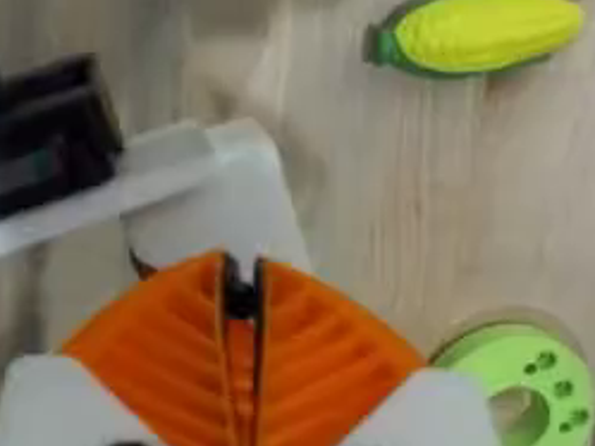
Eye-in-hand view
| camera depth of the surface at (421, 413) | 154 mm |
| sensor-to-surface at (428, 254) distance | 422 mm |
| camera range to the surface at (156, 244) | 206 mm |
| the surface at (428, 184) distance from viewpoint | 412 mm |
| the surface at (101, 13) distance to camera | 361 mm |
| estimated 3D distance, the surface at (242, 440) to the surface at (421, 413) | 32 mm |
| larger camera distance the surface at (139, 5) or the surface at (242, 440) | the surface at (139, 5) |
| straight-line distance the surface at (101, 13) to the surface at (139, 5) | 16 mm |
